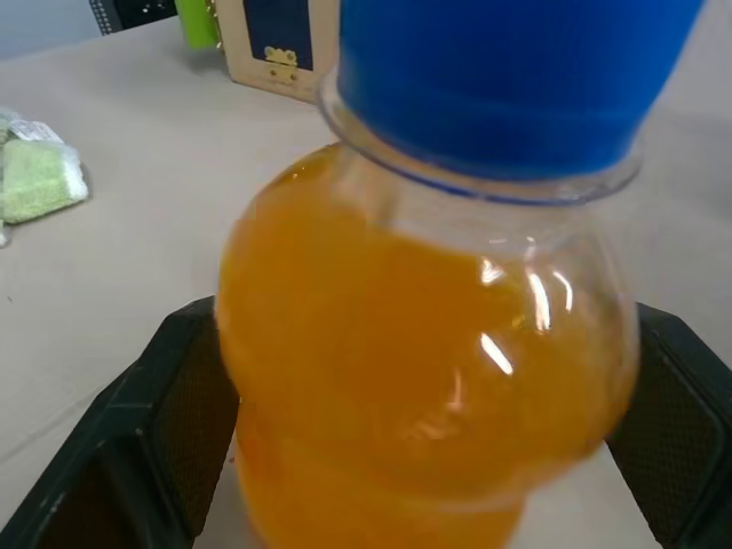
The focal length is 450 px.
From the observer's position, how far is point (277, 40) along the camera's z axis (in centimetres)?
31.5

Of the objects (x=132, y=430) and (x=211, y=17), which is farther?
(x=211, y=17)

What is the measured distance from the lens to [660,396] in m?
0.068

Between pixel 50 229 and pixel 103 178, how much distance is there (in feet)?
0.158

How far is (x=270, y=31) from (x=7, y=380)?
0.869 ft

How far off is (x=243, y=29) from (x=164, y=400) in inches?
13.17

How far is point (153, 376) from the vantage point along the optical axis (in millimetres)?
64

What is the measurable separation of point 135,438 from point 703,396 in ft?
0.250

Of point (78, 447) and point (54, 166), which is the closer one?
point (78, 447)

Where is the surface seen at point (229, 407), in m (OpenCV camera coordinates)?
(-0.023, 0.022, 0.076)

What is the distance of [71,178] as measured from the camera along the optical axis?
244 millimetres

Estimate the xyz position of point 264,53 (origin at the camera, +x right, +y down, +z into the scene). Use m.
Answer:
(-0.076, -0.164, 0.328)

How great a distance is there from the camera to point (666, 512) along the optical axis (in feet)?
0.219

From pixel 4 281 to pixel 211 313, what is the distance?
0.199 metres

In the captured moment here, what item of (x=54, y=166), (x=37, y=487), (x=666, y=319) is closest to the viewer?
(x=37, y=487)

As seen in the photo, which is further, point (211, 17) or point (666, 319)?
point (211, 17)

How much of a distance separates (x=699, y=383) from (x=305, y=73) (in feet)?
1.035

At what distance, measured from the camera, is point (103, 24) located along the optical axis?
1.990ft

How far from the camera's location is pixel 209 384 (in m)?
0.072

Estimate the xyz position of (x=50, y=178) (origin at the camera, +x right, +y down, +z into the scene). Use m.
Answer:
(-0.172, -0.053, 0.241)

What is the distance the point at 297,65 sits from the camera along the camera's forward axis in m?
0.319

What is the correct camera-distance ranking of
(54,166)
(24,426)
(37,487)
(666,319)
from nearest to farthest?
(37,487) → (666,319) → (24,426) → (54,166)

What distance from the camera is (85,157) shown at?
0.289 meters
